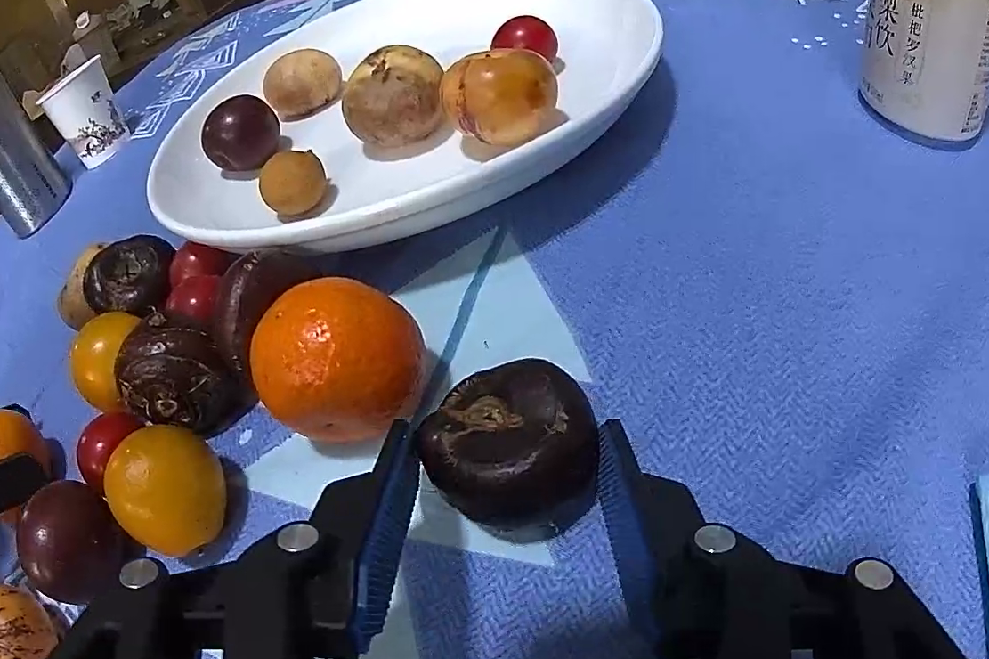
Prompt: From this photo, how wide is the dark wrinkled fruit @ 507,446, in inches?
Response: 1.5in.

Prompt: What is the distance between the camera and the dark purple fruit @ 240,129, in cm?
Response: 22.7cm.

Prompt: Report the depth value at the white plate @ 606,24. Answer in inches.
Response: 9.7in.

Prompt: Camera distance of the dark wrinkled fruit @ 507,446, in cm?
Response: 11.0cm.

